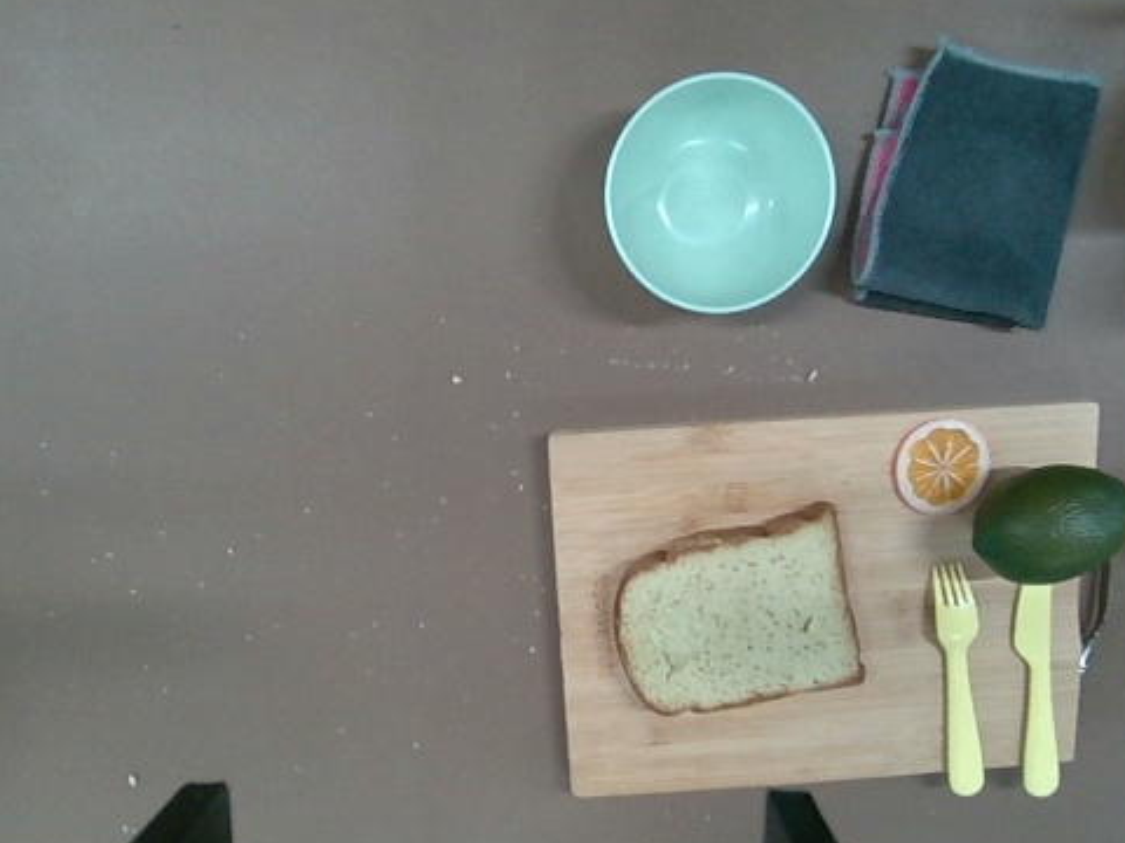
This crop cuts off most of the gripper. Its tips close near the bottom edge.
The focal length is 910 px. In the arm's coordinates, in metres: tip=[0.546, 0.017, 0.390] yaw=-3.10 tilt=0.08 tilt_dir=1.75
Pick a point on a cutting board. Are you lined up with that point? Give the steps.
Cutting board: at (631, 490)
Spot straight below the gripper: (534, 457)
Offset right in the image ≈ 0.057 m
Offset up in the image ≈ -0.018 m
Image right, in the arm's axes = (cos(yaw), sin(yaw)) = (cos(-3.10), sin(-3.10)) = (-0.999, -0.042)
Image up, in the arm's axes = (-sin(yaw), cos(yaw)) = (0.042, -0.999)
Move = offset right × image right + offset up × image up = 0.057 × (-0.999, -0.042) + (-0.018) × (0.042, -0.999) = (-0.058, 0.016) m
Target = tip + move = (0.546, 0.017) + (-0.058, 0.016) = (0.488, 0.033) m
Distance to move = √((-0.058)² + 0.016²) = 0.060 m
Lined up (within 0.02 m)? 0.060 ≥ 0.02, so no
